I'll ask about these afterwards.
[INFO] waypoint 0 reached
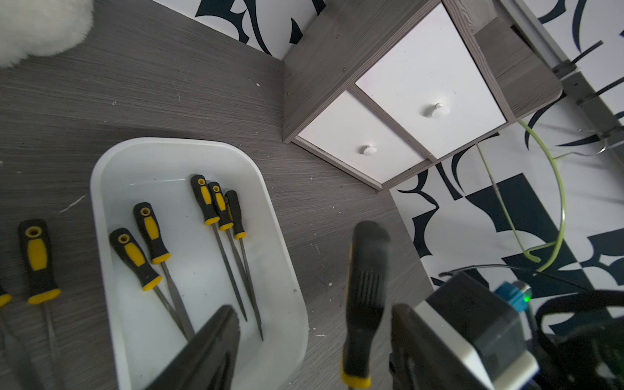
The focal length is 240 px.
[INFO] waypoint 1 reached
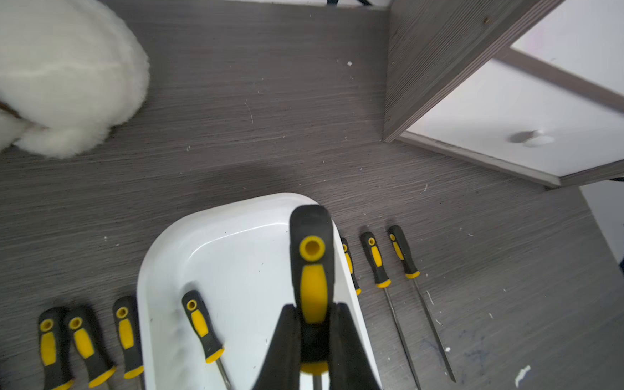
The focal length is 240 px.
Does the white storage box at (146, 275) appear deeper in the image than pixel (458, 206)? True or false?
false
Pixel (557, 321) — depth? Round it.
36 centimeters
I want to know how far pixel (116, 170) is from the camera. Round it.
25 centimeters
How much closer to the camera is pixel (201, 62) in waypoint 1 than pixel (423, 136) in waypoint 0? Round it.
18 centimeters
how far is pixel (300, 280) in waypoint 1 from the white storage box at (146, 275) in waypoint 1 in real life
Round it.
16 centimeters
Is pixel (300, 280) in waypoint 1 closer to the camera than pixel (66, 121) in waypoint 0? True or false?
true
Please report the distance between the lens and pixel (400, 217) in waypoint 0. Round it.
71 centimeters
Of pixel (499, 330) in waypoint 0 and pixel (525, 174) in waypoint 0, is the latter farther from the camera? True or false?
true
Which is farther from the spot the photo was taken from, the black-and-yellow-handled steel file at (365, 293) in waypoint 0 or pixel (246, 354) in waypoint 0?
pixel (246, 354) in waypoint 0
